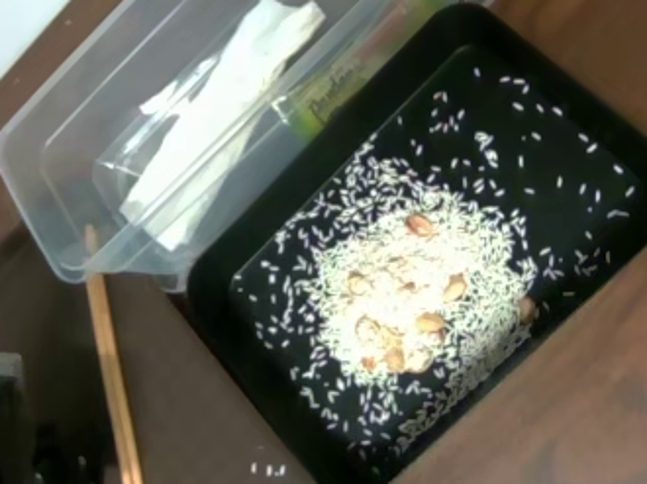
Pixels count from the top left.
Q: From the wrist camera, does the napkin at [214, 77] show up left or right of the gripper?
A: left
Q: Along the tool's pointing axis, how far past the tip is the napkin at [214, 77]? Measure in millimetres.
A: 397mm
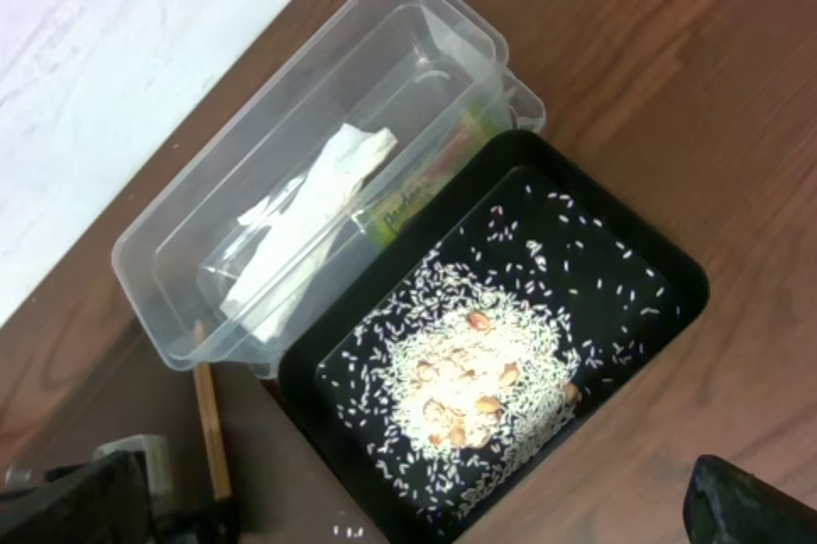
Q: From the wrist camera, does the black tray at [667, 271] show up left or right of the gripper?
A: right
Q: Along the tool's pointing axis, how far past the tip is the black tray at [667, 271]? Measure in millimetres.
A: 276mm
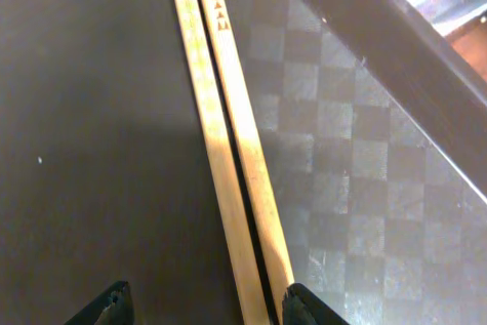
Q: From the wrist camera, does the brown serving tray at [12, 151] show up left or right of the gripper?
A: left
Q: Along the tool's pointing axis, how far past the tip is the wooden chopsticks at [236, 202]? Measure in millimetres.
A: 23mm
